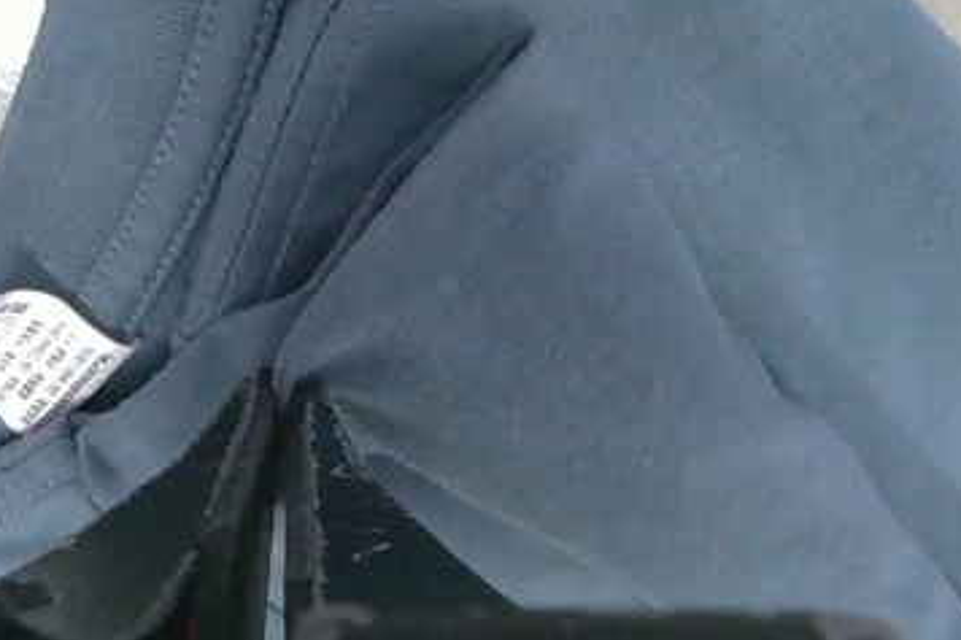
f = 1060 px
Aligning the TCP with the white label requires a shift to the left.
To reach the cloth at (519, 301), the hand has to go right.
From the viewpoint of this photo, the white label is 165 millimeters away.
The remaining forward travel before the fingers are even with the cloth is 13 millimeters.
